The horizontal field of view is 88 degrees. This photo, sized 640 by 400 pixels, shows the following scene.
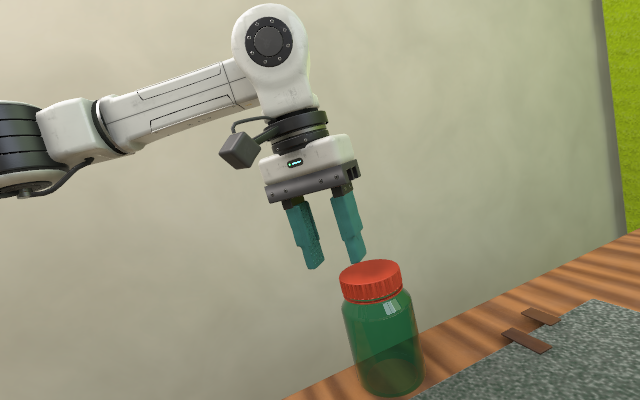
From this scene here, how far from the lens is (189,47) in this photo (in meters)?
1.072

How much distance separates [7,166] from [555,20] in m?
2.135

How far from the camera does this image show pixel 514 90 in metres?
1.555

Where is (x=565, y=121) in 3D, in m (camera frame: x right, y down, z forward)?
(1.253, -0.401, 1.683)

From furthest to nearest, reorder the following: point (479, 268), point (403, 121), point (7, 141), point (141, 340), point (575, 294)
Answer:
1. point (479, 268)
2. point (403, 121)
3. point (141, 340)
4. point (575, 294)
5. point (7, 141)

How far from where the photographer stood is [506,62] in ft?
5.019

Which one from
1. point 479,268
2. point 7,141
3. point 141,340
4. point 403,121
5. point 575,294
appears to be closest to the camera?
point 7,141

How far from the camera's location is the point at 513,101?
1.557m

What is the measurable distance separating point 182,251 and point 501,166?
1.428 metres

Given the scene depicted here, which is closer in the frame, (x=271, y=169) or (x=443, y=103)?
(x=271, y=169)

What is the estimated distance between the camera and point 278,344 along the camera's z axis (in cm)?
122.7

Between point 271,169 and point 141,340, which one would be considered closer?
point 271,169

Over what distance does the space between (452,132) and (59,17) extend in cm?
144.1

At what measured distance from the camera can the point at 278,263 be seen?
1.211 meters

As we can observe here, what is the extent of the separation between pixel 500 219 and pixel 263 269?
1138mm

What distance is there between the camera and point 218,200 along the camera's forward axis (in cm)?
112.8

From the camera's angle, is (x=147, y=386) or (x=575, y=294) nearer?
(x=575, y=294)

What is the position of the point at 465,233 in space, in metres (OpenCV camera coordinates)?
(0.662, 0.152, 1.500)

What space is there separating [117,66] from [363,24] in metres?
0.875

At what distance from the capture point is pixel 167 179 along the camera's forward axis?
3.513ft

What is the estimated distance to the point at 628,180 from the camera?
5.727ft

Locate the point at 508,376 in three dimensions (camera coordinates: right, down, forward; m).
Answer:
(0.191, 0.179, 0.335)

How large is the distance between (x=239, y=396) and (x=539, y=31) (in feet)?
6.798
